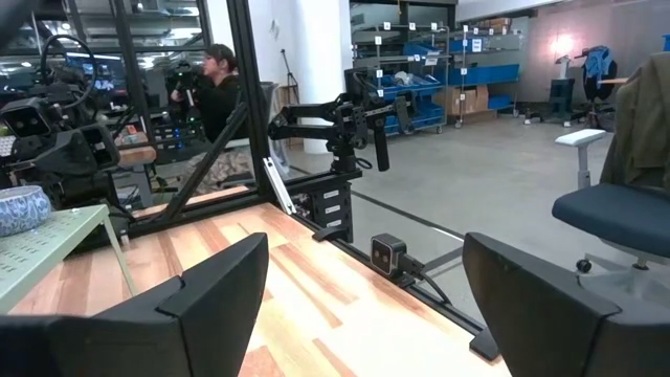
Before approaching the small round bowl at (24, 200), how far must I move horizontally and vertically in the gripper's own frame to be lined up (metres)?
In the end effector's frame, pointing the fingers straight at the small round bowl at (24, 200) calls for a shift of 0.358 m to the left and 0.078 m down.
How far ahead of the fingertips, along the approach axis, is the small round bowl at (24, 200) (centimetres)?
For the fingertips to be even with the small round bowl at (24, 200), the arm must advance 24.9 cm.
